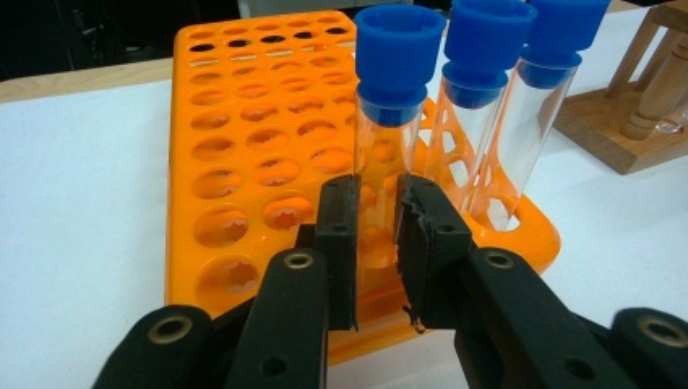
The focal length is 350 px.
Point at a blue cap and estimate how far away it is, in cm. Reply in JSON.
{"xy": [393, 18], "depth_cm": 5.7}
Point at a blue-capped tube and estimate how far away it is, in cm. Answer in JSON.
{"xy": [404, 60], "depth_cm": 5.3}
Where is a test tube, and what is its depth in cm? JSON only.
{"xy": [565, 28], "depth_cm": 7.6}
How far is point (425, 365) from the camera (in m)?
0.13
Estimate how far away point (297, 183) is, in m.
0.13
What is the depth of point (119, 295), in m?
0.15
